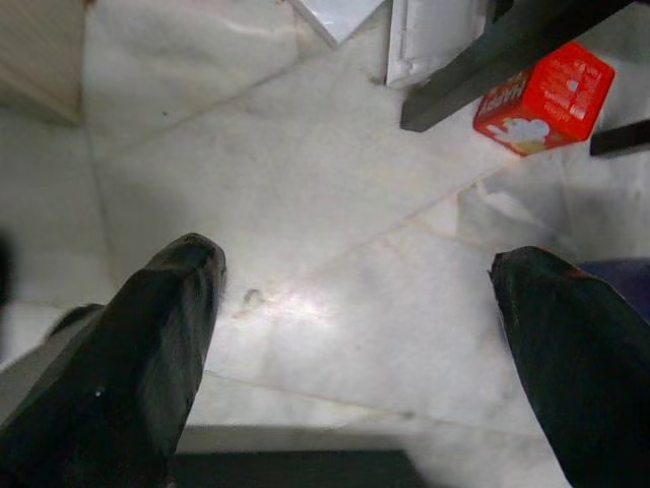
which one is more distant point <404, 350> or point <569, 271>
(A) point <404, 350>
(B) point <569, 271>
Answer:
(A)
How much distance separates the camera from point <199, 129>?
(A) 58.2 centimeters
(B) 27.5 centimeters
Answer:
(A)
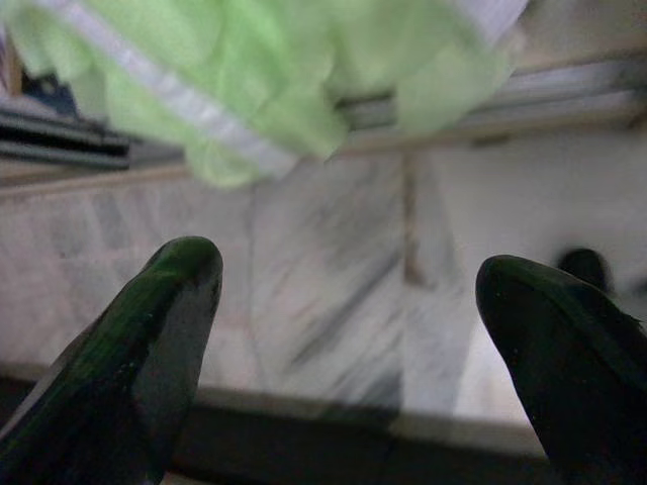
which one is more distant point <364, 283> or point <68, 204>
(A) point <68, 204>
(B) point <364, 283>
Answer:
(A)
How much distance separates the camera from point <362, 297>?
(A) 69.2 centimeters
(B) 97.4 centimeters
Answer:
(A)
